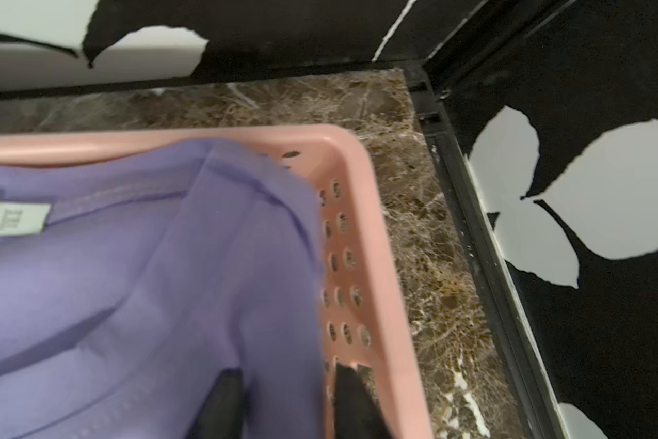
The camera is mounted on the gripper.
> Moving forward 60 millimetres along where it's aimed, does the hand stay short of the pink basket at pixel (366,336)?
No.
> From fingertips to the lilac shirt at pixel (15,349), what's the distance?
Approximately 93 millimetres.
> right of the claw: the pink basket?
Yes.
